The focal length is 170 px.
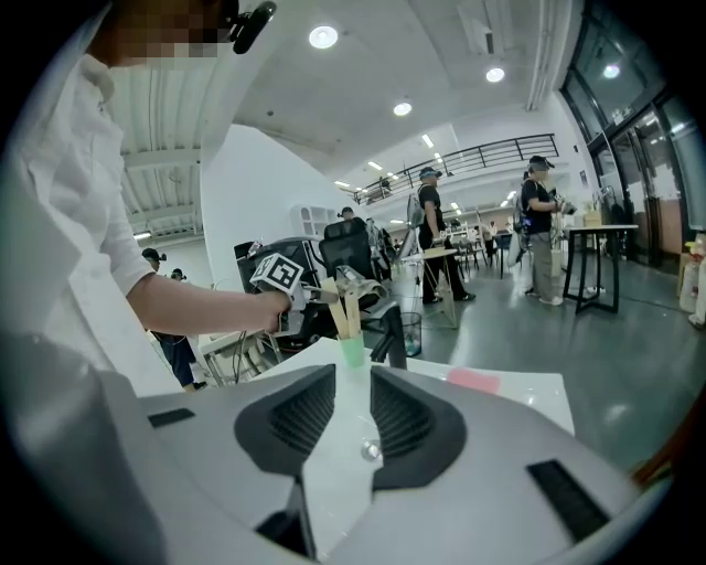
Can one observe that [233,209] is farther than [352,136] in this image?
No

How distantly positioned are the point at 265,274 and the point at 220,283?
1.456 metres

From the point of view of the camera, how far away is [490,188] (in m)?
3.855

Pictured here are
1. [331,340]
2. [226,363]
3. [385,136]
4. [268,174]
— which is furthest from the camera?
[385,136]

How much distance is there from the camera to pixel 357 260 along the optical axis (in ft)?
5.196

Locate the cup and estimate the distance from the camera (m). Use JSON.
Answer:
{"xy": [351, 352], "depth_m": 0.417}

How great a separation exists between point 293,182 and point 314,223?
93.4cm

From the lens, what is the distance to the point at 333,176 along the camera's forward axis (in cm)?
618.4

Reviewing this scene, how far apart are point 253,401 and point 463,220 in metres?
6.462

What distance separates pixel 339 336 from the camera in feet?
1.436

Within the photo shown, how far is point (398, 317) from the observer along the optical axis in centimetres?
32.4

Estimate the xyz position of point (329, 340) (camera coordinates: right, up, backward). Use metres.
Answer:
(-0.099, -0.213, -0.604)

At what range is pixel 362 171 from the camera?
19.420ft

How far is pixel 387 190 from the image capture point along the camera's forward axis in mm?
5638

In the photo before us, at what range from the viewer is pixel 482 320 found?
1303mm

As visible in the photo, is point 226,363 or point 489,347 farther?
point 226,363

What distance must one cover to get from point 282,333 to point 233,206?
8.530 ft

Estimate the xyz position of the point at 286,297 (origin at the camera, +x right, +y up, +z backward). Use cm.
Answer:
(-13.8, -2.7, -31.6)
